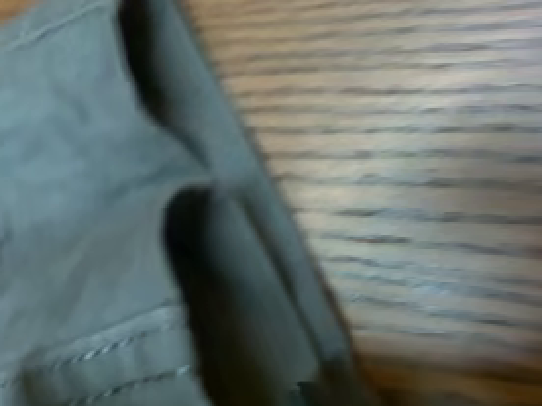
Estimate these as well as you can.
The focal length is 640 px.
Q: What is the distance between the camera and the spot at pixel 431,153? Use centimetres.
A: 12.3cm
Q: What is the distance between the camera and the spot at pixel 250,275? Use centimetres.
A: 12.9cm
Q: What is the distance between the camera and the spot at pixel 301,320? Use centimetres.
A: 12.6cm
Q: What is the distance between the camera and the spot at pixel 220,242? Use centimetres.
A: 13.0cm
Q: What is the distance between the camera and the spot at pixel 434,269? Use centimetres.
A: 12.3cm
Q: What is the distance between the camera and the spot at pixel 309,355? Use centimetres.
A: 12.5cm
